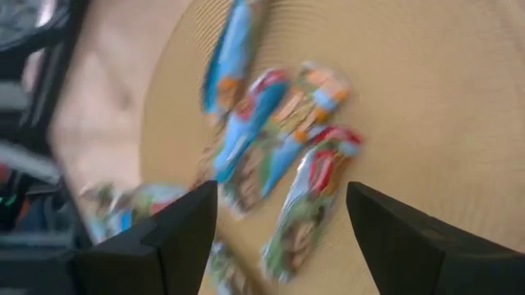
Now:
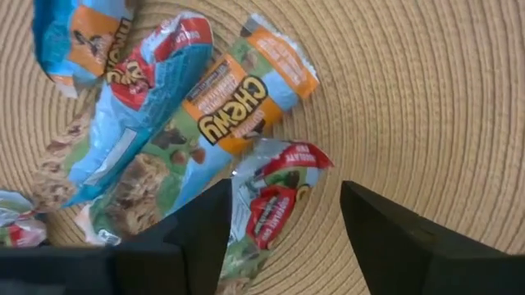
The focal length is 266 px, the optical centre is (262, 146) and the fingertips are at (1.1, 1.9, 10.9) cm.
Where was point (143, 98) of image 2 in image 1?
[249, 115]
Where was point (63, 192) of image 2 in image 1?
[208, 175]
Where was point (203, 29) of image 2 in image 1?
[279, 74]
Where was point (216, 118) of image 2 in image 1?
[288, 121]
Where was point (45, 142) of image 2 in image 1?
[202, 149]
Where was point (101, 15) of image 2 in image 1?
[231, 79]
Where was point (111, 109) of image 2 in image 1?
[233, 124]
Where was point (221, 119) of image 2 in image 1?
[291, 121]
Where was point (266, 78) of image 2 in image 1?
[314, 94]
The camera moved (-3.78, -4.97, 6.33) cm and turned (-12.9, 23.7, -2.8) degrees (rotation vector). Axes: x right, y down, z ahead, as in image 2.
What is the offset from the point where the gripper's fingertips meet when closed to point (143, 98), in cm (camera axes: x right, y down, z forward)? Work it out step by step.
Same point in image 1: (249, 115)
Lens distortion: small
Corrected for the turn = (249, 115) rotated by (12.9, -23.7, 2.8) degrees = (128, 39)
Shift in y = 39 − 98 = -59 px
Pixels from centre = 39 − 146 = -107 px
Depth = (focal length × move down − pixels from centre × move ahead) ÷ shift = (266 × (-4.97) − (-107) × 6.33) ÷ (-59) = (-1322.02 − (-677.31)) ÷ (-59) = -644.71 ÷ (-59) = 10.9 cm
Right of the camera = (x − centre x) × depth ÷ focal length = (143 − 262) × 10.9 ÷ 266 = -4.9 cm
Down from the camera = (y − centre y) × depth ÷ focal length = (98 − 146) × 10.9 ÷ 266 = -2.0 cm
Offset = (right, down, depth) − fingertips = (-4.9, -2.0, 10.9) − (1.1, 1.9, 10.9) = (-6.0, -3.9, 0.0) cm
Would the fingertips close on that exact spot? no
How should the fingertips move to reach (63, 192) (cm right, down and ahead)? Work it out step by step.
Same point in image 1: (208, 175)
Lens distortion: small
Corrected for the turn = (208, 175) rotated by (12.9, -23.7, 2.8) degrees = (74, 107)
Shift in y = 107 − 192 = -85 px
Pixels from centre = 107 − 146 = -39 px
Depth = (focal length × move down − pixels from centre × move ahead) ÷ shift = (266 × (-4.97) − (-39) × 6.33) ÷ (-85) = (-1322.02 − (-246.87)) ÷ (-85) = -1075.15 ÷ (-85) = 12.6 cm
Right of the camera = (x − centre x) × depth ÷ focal length = (63 − 262) × 12.6 ÷ 266 = -9.4 cm
Down from the camera = (y − centre y) × depth ÷ focal length = (192 − 146) × 12.6 ÷ 266 = 2.2 cm
Offset = (right, down, depth) − fingertips = (-9.4, 2.2, 12.6) − (1.1, 1.9, 10.9) = (-10.5, 0.3, 1.7) cm
Would the fingertips close on that exact spot? no
